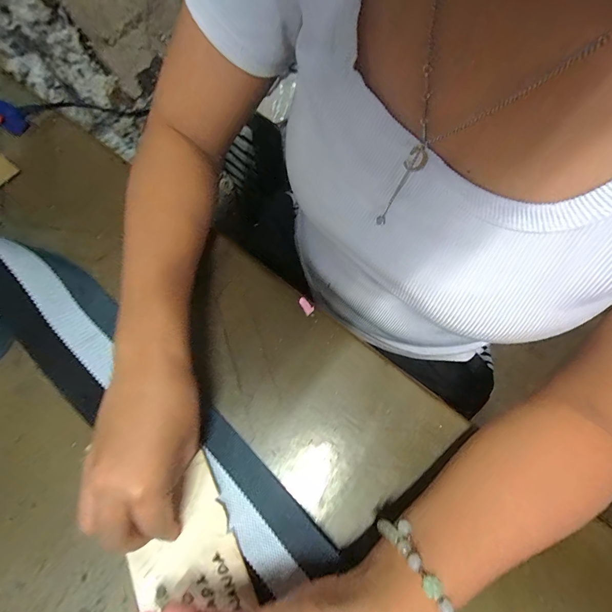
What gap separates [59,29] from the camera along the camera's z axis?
352 millimetres

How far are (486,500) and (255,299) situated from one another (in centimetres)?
22.8

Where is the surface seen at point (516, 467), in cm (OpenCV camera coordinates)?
(13.6, 10.4, 22.3)

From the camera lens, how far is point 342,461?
10.90 inches

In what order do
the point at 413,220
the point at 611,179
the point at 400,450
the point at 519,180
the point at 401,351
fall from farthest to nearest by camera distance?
the point at 401,351 → the point at 400,450 → the point at 413,220 → the point at 519,180 → the point at 611,179

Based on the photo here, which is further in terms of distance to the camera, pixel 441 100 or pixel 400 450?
pixel 400 450

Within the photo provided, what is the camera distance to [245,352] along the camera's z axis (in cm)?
30.1

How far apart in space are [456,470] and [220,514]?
174mm

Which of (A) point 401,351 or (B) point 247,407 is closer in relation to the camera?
(B) point 247,407

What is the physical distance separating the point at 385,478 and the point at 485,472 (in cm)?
7.5

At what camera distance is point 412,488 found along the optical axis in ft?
0.878

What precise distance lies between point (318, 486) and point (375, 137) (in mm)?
250

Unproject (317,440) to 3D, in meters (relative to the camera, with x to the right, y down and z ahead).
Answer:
(0.009, 0.109, 0.282)

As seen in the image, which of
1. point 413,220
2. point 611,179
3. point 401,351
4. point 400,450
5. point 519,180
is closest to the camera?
point 611,179

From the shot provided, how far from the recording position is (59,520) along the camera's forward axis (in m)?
0.257

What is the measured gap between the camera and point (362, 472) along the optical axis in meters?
0.274

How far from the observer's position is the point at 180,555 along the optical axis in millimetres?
248

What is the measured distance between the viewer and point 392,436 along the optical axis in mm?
282

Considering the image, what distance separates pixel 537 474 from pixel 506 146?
7.67 inches

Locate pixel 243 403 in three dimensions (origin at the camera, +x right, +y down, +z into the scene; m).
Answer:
(-0.052, 0.081, 0.288)

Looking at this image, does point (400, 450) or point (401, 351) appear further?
point (401, 351)

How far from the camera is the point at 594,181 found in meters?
0.149

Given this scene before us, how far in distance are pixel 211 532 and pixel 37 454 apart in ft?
0.513
